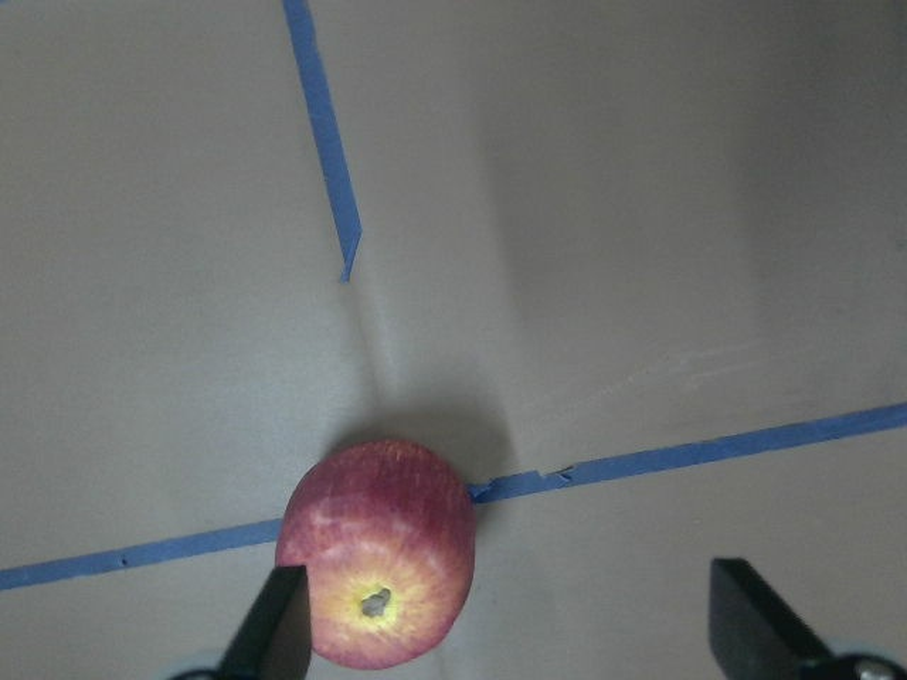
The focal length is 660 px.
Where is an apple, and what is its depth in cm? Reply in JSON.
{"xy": [379, 517], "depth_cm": 21.9}
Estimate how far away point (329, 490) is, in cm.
22.7
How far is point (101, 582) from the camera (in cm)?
29.8
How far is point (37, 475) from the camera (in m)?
0.289
